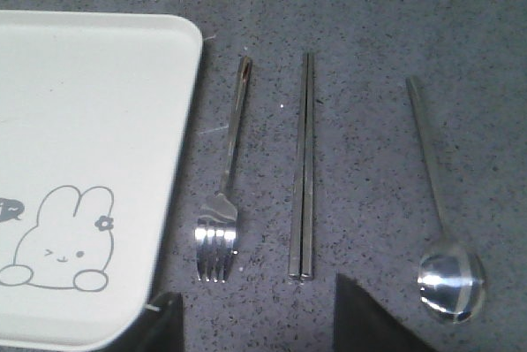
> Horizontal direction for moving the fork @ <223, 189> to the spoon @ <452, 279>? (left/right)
Right
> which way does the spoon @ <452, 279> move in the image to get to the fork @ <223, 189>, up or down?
Up
